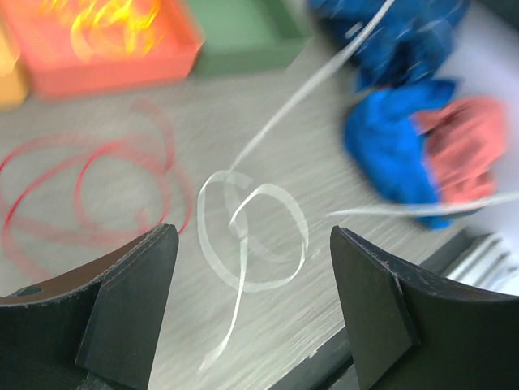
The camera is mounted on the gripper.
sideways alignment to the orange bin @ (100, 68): 15.9 cm left
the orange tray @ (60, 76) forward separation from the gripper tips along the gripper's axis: 20.8 cm
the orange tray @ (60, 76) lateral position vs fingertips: 19.1 cm left
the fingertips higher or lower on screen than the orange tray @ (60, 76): lower
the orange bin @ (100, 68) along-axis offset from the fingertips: 22.8 cm
